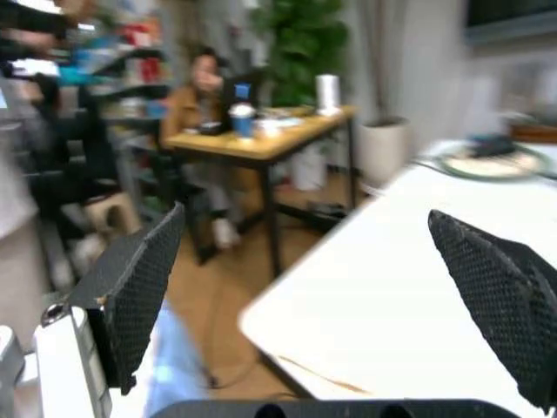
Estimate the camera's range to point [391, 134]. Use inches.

86.0

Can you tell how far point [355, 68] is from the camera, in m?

2.699

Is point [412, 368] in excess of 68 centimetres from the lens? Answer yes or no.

no

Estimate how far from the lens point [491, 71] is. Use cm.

196.3

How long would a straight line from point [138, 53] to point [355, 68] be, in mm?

1954

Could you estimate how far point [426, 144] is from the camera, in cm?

240.1

